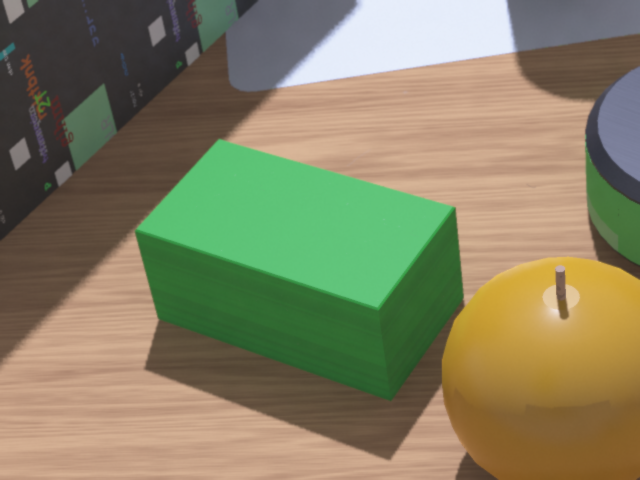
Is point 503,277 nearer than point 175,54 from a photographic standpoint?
Yes

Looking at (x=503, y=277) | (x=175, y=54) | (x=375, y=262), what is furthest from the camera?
(x=175, y=54)

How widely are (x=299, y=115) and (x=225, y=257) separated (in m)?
0.124

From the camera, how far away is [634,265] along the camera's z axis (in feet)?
1.732

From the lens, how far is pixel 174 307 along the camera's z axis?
0.527 metres

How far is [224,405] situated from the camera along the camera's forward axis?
0.506 meters

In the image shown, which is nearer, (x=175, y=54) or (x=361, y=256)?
(x=361, y=256)

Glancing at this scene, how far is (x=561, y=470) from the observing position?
43.1 centimetres

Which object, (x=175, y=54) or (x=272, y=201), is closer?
(x=272, y=201)

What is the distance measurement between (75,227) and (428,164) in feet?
0.407

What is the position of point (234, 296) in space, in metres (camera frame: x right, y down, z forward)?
(-0.026, 0.017, 0.505)

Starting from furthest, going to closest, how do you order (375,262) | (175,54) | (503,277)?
1. (175,54)
2. (375,262)
3. (503,277)

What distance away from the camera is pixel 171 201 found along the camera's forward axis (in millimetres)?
518

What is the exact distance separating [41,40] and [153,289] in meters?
0.098

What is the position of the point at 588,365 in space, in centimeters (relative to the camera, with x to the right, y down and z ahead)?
(6.8, 3.2, 42.3)

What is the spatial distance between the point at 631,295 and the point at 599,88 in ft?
0.569

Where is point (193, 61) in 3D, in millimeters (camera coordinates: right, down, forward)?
(-49, -68, 640)

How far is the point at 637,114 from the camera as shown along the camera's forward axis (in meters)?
0.528

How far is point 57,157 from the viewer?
586 mm

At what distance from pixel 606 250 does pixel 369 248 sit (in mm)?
89

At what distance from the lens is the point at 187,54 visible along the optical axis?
24.94 inches

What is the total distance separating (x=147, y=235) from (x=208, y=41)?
15.4 centimetres

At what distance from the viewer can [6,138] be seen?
560mm
